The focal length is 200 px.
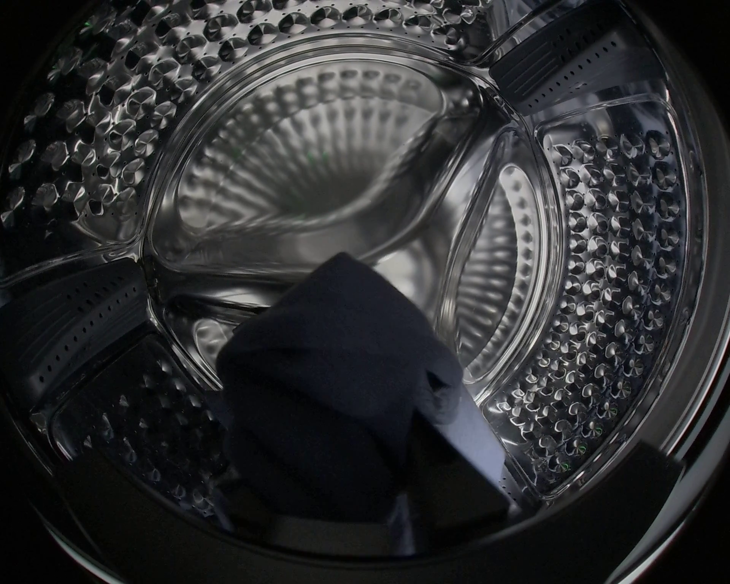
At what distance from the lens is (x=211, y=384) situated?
0.592 ft

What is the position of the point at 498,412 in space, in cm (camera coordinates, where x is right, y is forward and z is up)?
(20.8, 23.6, -18.9)

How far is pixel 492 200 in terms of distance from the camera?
0.18 metres

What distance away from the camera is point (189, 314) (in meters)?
0.17

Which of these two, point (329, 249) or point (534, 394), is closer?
point (329, 249)

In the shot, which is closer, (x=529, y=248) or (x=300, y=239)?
(x=300, y=239)

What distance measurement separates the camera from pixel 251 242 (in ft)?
0.50

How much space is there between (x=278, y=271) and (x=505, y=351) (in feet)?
1.06

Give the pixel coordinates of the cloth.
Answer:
(333,380)

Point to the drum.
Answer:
[304, 175]

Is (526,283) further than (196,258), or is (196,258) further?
(526,283)

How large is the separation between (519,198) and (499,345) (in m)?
0.21

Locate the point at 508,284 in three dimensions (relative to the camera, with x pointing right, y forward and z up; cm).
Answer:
(19.8, 23.2, 0.9)

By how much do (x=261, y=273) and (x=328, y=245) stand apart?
0.07 metres

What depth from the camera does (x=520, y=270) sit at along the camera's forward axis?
227 millimetres

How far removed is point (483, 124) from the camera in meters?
0.15

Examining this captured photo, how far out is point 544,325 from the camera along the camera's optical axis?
0.22m

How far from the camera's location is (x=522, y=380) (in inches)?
8.87

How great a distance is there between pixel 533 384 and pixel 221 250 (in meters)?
0.41
